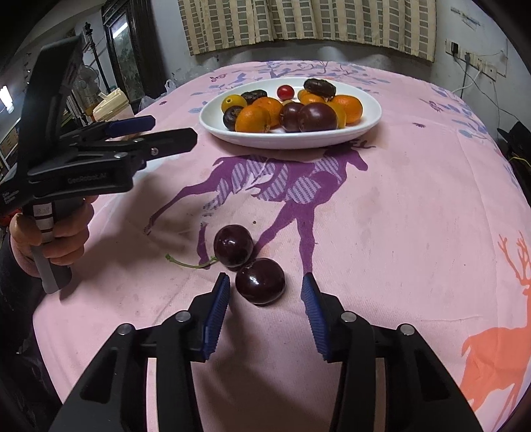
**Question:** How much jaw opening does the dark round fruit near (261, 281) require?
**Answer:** 2.8 cm

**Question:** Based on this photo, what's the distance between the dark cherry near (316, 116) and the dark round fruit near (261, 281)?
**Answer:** 15.4 cm

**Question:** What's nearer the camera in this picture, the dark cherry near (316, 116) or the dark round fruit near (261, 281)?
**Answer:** The dark round fruit

